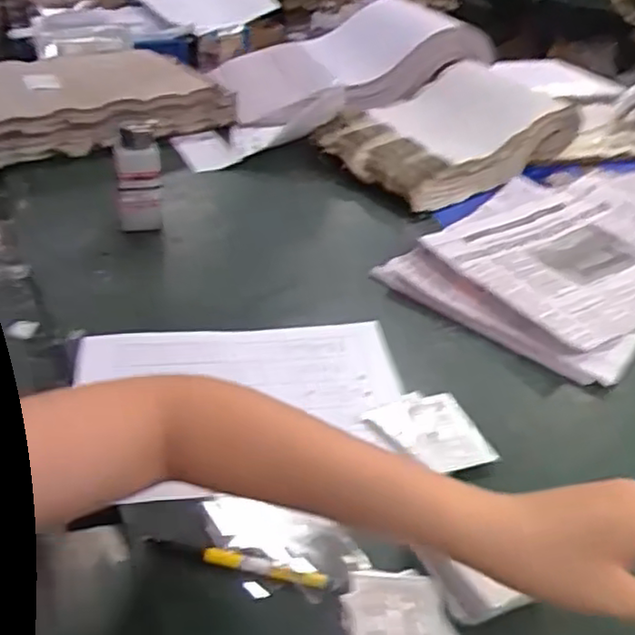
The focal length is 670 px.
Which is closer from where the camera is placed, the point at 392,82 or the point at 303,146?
the point at 303,146

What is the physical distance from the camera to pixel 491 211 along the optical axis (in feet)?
3.084

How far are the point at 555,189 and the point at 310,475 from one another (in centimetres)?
82.1

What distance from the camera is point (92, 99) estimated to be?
1.024m

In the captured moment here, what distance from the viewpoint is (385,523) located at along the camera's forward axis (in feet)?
1.231

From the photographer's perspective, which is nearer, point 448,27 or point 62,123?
point 62,123

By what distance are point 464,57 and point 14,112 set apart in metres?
0.777

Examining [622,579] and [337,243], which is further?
[337,243]

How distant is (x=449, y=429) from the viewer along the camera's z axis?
1.942 feet

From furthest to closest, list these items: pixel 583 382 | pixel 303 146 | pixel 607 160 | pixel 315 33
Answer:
pixel 315 33 → pixel 607 160 → pixel 303 146 → pixel 583 382

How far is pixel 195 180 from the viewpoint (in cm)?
95.9

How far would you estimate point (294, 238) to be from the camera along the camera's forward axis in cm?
85.4

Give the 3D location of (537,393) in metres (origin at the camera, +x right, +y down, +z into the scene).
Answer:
(0.216, 0.074, 0.663)

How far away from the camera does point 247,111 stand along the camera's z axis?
4.049 feet

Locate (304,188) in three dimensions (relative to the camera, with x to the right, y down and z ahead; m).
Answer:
(-0.019, -0.187, 0.977)

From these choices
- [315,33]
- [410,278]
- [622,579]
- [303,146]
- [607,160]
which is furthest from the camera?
[315,33]

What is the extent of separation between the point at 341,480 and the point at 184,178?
679mm

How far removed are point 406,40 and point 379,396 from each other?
0.974 meters

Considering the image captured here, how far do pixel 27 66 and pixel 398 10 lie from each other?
73.8cm

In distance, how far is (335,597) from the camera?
0.452 metres

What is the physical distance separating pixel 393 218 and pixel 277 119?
35.7 cm

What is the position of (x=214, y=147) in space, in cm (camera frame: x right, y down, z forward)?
(-16.5, -27.2, 107.8)

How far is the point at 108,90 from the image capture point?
1047mm
